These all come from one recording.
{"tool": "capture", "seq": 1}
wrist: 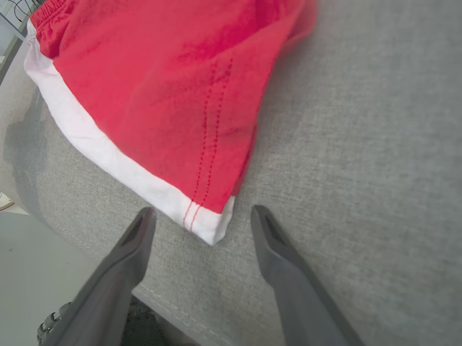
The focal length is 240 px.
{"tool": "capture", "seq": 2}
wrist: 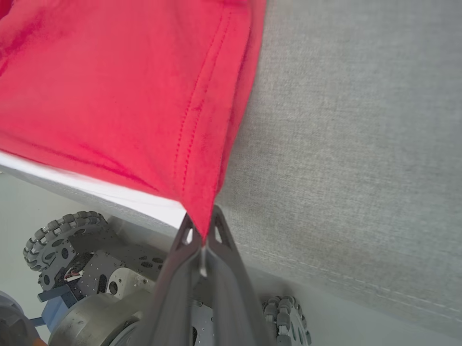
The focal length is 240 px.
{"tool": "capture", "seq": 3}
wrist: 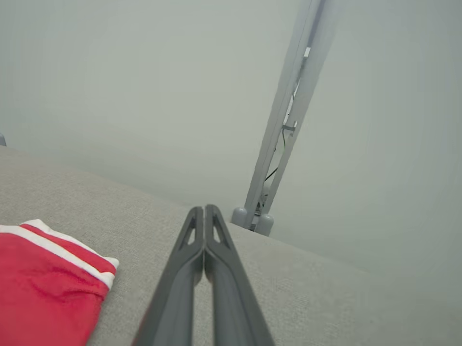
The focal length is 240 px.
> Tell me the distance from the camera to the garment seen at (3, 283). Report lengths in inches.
6.7 in.
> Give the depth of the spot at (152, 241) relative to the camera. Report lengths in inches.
12.1 in.
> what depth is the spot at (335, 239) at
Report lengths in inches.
26.1 in.
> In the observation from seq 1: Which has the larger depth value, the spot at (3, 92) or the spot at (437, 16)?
The spot at (3, 92).
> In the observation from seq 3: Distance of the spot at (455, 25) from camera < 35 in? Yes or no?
Yes.
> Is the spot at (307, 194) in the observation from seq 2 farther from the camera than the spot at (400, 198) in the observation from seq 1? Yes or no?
Yes.
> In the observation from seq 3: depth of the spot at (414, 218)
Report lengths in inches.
23.1 in.
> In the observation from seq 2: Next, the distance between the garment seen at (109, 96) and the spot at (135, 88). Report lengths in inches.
0.9 in.
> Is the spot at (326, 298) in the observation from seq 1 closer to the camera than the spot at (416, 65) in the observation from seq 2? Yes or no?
Yes.
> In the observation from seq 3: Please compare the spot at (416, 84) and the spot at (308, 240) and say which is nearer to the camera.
The spot at (416, 84).
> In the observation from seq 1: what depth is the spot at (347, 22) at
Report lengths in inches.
3.9 in.
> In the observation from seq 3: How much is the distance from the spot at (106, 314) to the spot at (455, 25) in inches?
27.0 in.
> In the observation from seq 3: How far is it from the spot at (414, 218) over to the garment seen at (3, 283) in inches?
29.3 in.
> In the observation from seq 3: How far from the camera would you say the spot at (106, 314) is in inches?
7.9 in.
